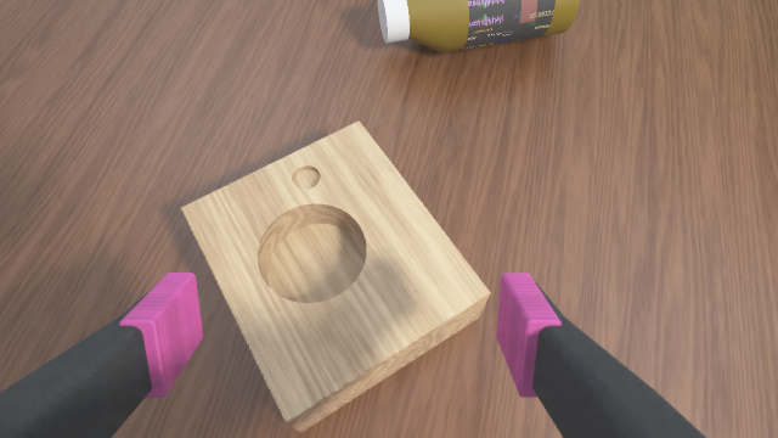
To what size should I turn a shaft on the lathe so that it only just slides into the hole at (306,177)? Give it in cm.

1.3 centimetres

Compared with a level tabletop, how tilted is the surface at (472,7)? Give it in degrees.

56°

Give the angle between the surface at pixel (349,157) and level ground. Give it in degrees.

0°

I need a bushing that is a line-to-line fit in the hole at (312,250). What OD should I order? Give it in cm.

4.7 centimetres

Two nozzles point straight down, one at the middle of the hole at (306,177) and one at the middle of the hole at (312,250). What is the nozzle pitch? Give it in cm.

3.8 centimetres

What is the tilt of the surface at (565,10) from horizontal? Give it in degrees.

78°

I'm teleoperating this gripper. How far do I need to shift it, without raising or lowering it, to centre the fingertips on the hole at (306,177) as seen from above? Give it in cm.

8.5 centimetres

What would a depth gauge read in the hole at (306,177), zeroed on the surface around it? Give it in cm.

0.4 centimetres

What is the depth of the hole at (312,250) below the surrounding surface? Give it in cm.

2.0 centimetres

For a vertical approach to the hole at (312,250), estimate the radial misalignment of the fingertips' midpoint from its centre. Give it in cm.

4.8 centimetres

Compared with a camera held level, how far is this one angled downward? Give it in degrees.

62°

